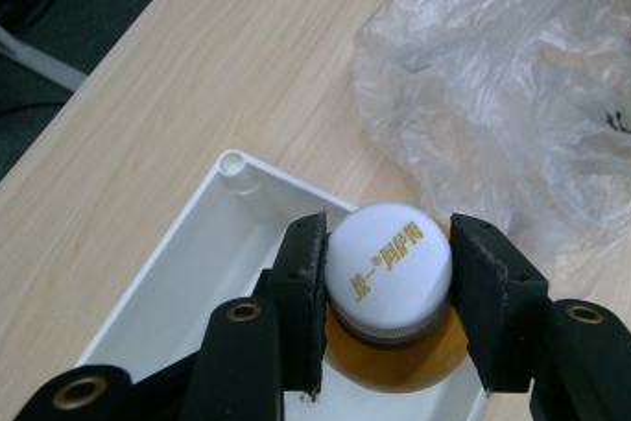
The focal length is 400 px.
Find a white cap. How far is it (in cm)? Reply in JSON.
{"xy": [388, 268], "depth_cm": 8.9}
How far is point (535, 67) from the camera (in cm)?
24.2
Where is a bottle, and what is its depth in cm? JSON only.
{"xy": [395, 336], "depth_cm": 9.1}
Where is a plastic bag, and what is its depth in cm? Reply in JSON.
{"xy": [539, 102], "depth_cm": 24.7}
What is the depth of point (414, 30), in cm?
27.8
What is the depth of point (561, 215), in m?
0.24
